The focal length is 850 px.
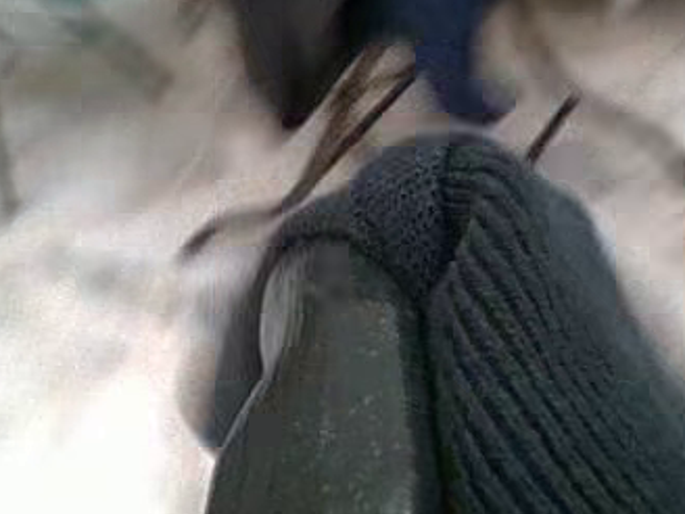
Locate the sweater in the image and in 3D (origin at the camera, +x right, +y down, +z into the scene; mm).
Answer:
(581, 466), at (18, 16, 64)

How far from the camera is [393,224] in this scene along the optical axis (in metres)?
0.09

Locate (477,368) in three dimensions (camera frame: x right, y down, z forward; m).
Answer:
(0.011, 0.009, 0.070)

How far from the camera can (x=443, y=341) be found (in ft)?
0.24

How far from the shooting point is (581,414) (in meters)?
0.07

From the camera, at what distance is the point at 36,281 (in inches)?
51.59

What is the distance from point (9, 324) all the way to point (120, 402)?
26.8 centimetres

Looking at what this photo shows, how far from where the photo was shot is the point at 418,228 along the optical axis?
0.285ft

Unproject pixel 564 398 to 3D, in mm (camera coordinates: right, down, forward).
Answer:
(18, 11, 68)

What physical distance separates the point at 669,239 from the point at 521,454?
3.842 feet

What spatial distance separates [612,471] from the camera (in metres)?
0.06

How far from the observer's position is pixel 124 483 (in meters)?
0.99

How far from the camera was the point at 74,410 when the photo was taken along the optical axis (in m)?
1.09
